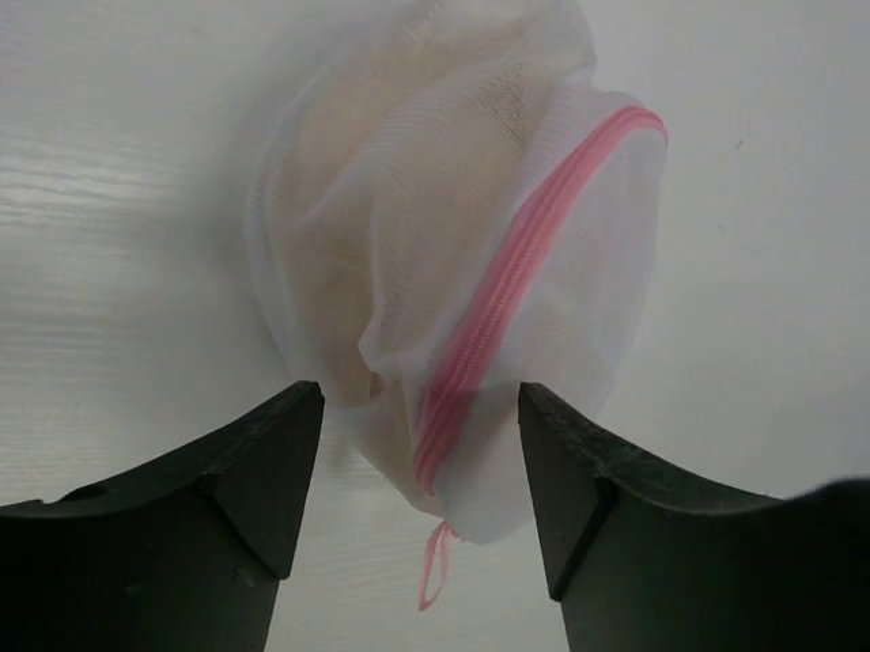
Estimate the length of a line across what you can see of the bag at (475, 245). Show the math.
Physical size ≈ 16.8 cm
Opposite edges: (335, 55), (596, 409)
Size in pixels = √((596 − 335)² + (409 − 55)²) = 440 px
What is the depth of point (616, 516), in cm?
7.3
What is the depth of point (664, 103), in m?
0.285
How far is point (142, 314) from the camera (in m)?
0.200
